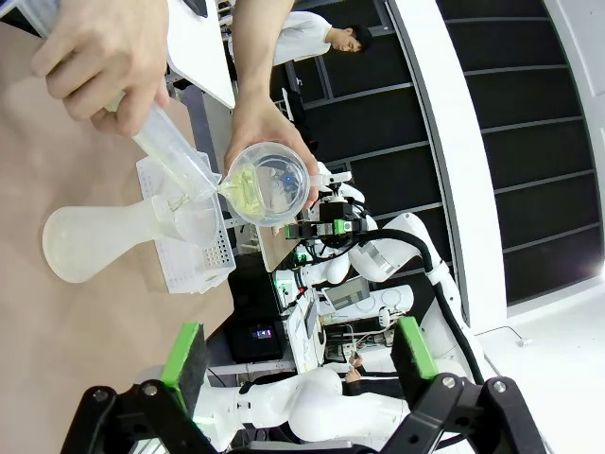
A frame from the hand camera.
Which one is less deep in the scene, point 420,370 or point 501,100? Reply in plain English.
Point 420,370 and point 501,100 differ in depth, and the closer of them is point 420,370.
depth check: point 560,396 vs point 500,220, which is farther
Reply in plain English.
Of point 560,396 and point 500,220, the one sitting further away is point 500,220.
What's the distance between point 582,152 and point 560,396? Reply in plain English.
Point 560,396 lies at a distance from point 582,152 of about 3.45 metres.
